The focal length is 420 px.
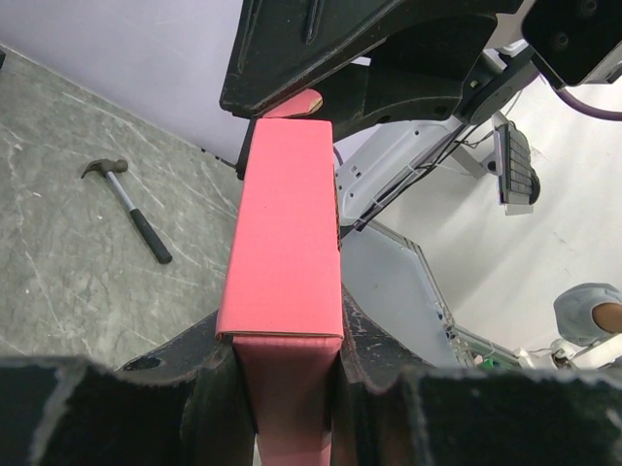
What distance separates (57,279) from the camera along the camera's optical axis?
1.357 feet

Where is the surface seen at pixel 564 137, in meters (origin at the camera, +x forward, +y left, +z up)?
(1.217, -0.745, 0.281)

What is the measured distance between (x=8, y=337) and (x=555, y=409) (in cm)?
42.6

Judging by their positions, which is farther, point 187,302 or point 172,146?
point 172,146

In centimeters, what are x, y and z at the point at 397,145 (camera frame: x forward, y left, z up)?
(51.4, -10.6, 10.8)

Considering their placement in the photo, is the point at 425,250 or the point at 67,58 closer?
the point at 67,58

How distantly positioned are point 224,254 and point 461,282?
1.273 metres

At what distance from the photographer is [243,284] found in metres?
0.088

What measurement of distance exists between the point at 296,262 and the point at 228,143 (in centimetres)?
75.7

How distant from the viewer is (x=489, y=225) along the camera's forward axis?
1.431m

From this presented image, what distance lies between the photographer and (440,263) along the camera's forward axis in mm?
1517

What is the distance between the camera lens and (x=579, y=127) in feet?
3.942

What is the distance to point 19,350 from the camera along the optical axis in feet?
1.147

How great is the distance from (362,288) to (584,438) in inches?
30.81

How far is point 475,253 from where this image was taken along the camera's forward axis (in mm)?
1532

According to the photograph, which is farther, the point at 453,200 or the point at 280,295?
the point at 453,200

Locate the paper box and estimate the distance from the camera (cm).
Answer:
[287,244], 9.7 cm

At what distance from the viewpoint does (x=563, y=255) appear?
5.487ft
